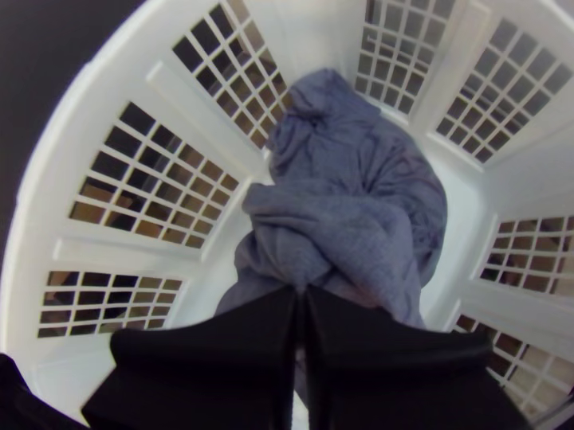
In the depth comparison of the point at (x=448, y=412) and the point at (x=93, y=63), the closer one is the point at (x=448, y=412).
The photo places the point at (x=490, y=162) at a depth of 0.269 metres.
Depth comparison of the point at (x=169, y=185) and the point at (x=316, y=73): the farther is the point at (x=316, y=73).
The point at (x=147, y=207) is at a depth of 0.238 metres.
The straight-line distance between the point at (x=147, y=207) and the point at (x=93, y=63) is 0.144 metres.
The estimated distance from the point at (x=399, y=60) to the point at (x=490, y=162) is 0.169 metres.
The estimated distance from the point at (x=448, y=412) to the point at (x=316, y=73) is 0.341 metres.
